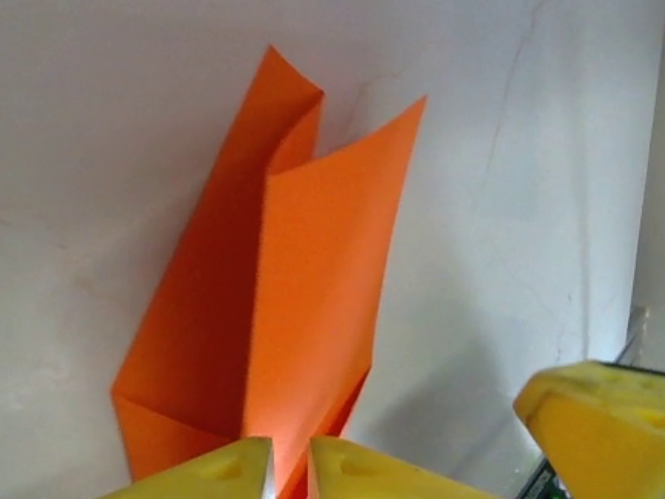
Depth estimate for pixel (647,205), please.
=> 605 mm
In this image, which is closer: pixel (588,282) or pixel (80,134)?
=> pixel (80,134)
the depth at pixel (245,487)?
=> 74 mm
Along the viewing direction, how far away is pixel (259,268)?
=> 149 mm
Please report the distance between the lens and pixel (651,73).
=> 486 mm
Pixel (530,204) closer than 200 mm to the lens?
=> no
